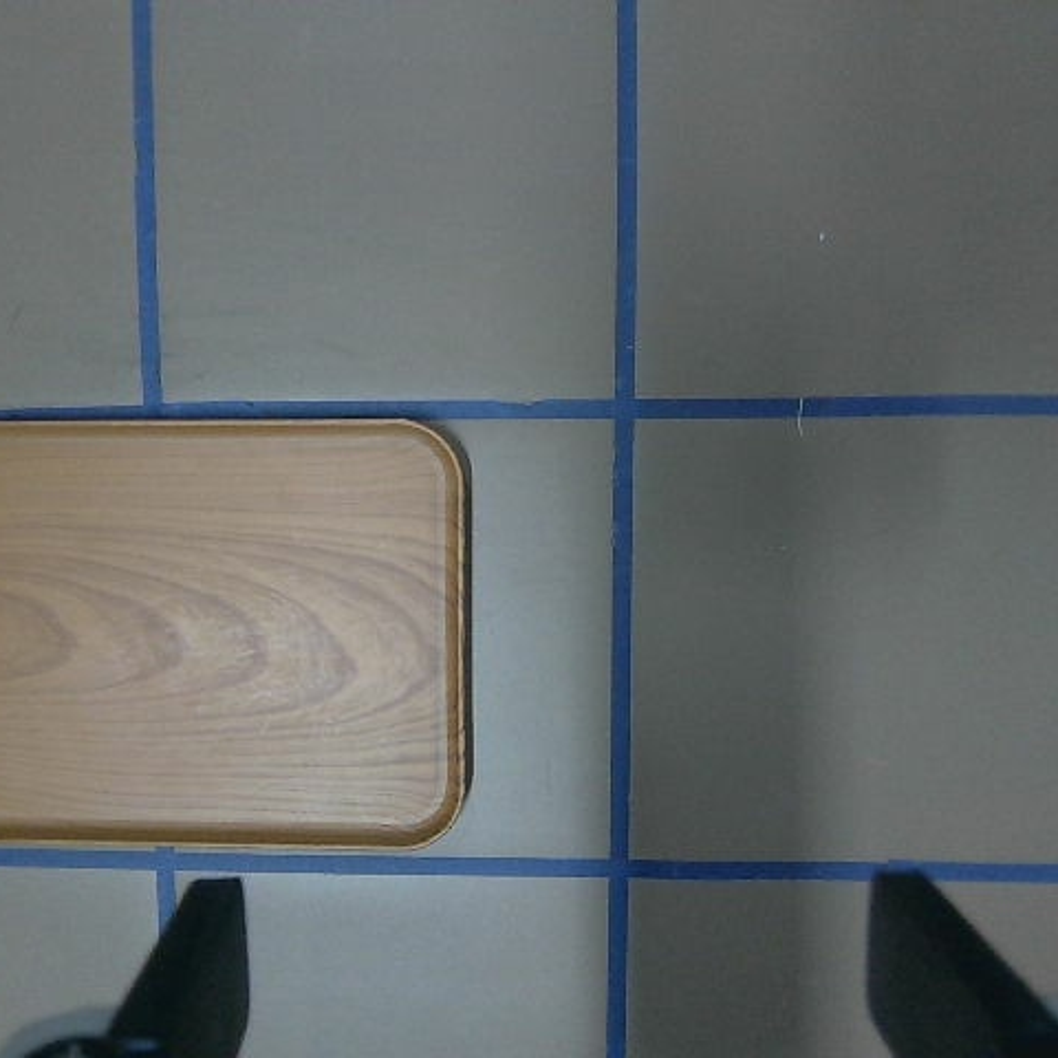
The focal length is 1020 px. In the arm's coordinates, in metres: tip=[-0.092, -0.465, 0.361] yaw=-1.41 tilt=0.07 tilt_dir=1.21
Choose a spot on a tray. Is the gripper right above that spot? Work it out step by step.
Tray: at (159, 633)
Going straight down, the gripper lands at: (537, 592)
Error right in the picture ≈ -0.198 m
Error up in the picture ≈ -0.022 m
Picture right, in the arm's axes = (cos(yaw), sin(yaw)) = (cos(-1.41), sin(-1.41)) = (0.160, -0.987)
Picture up, in the arm's axes = (-sin(yaw), cos(yaw)) = (0.987, 0.160)
Move = error right × picture right + error up × picture up = -0.198 × (0.160, -0.987) + (-0.022) × (0.987, 0.160) = (-0.053, 0.192) m
Target = tip + move = (-0.092, -0.465) + (-0.053, 0.192) = (-0.145, -0.273) m
Distance to move = √((-0.053)² + 0.192²) = 0.199 m
Lined up (within 0.02 m)? 0.199 ≥ 0.02, so no
